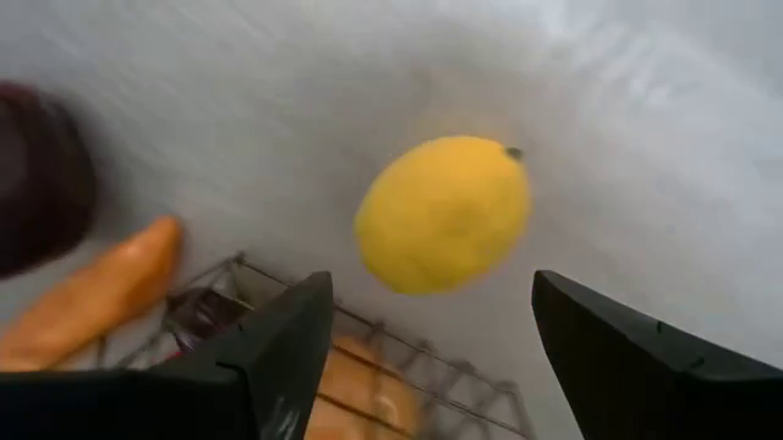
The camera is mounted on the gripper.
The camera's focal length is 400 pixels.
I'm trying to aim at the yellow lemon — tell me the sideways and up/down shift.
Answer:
Right by 0.6 cm; up by 1.3 cm
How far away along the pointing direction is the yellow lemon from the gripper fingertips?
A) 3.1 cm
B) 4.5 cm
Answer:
A
